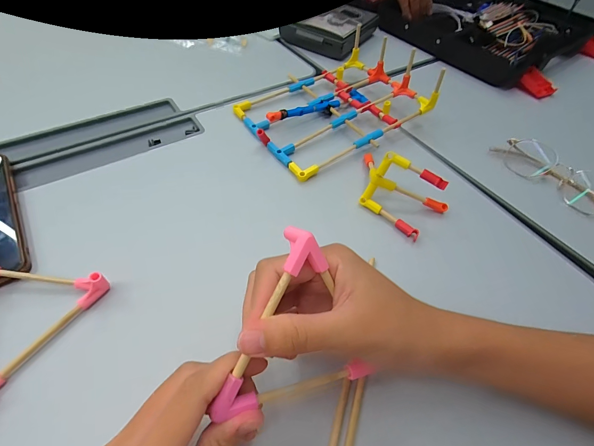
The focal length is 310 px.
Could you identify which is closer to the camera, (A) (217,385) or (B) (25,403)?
(A) (217,385)

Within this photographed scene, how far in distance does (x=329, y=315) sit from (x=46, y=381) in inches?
8.47

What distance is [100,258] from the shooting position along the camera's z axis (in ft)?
0.911

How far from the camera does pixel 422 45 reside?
0.589 meters

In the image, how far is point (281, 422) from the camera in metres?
0.212

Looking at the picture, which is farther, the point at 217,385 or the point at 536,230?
the point at 536,230

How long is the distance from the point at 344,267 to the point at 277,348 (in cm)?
5.8

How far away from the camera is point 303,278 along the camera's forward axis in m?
0.185

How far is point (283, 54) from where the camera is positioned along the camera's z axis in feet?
1.740

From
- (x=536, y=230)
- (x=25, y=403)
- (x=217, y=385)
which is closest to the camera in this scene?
(x=217, y=385)

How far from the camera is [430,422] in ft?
0.706

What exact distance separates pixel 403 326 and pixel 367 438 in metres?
0.105

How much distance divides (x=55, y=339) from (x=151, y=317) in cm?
6.6

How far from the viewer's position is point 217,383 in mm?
158

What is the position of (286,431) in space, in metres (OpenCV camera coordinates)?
(-0.007, 0.140, 0.210)

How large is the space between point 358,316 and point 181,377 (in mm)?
98

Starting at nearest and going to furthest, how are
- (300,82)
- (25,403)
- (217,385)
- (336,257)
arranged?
(217,385)
(336,257)
(25,403)
(300,82)

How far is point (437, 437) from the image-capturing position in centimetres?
21.1

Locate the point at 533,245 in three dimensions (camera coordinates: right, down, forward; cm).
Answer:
(24.6, 2.3, 32.6)

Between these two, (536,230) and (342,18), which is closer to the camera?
(536,230)

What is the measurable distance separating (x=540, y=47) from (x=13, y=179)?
2.651 feet

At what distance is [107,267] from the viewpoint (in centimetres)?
27.5

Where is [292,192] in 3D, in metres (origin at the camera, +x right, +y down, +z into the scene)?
(-0.005, -0.033, 0.349)
